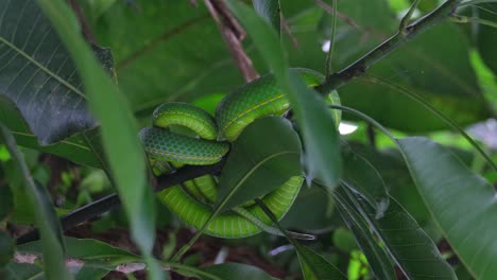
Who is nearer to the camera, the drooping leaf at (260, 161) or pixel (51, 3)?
It looks like pixel (51, 3) is nearer.
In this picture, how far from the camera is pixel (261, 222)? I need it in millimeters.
813 mm from the camera.
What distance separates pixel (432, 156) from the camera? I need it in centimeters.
Pixel (432, 156) sits about 69.8 cm away.
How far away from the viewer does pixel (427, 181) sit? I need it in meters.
Pixel (427, 181) sits about 0.688 m away.
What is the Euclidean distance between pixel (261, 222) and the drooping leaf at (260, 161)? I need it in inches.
Close to 3.4 in.
